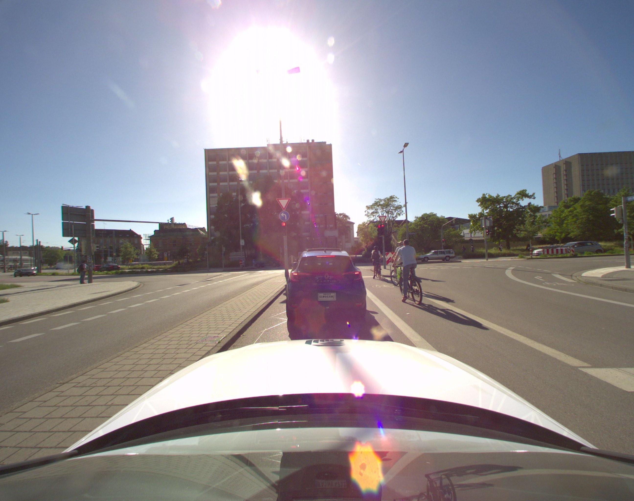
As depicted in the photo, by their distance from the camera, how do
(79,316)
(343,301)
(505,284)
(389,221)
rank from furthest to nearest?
(389,221), (505,284), (79,316), (343,301)

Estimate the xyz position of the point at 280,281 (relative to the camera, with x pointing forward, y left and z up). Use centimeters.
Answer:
(1104, 189, -150)

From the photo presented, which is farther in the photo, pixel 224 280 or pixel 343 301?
pixel 224 280

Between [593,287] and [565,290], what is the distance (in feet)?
4.69

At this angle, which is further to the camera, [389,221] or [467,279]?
[389,221]

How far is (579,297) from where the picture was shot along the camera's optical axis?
6.94 m

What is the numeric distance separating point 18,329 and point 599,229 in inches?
2844

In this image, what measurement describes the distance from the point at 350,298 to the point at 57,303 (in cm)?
1127

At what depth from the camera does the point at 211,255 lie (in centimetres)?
6731

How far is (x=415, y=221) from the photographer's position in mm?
45905

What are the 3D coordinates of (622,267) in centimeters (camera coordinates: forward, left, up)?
(1202, -1524, -89)

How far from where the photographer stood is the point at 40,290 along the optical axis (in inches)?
606

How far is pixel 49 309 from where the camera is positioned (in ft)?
25.1

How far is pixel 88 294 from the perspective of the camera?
37.1ft

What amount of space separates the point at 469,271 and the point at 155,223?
93.6ft

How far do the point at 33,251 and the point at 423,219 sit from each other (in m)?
90.2

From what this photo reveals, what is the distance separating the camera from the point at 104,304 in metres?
8.45

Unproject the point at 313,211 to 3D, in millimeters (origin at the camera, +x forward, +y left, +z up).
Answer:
(79808, 2571, 12545)

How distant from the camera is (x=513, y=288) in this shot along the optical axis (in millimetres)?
8710

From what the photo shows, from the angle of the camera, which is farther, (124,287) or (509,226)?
(509,226)

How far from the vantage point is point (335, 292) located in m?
5.02

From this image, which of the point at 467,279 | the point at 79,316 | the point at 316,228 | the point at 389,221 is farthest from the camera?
the point at 316,228

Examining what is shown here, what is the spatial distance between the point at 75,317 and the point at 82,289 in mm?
10951
